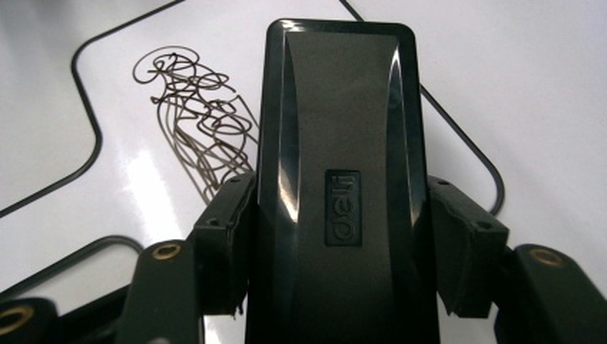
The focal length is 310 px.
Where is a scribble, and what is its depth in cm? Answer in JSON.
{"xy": [208, 122], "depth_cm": 16.4}
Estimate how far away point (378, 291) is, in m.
0.07
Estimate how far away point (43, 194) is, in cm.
15.6
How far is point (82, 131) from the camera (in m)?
0.17
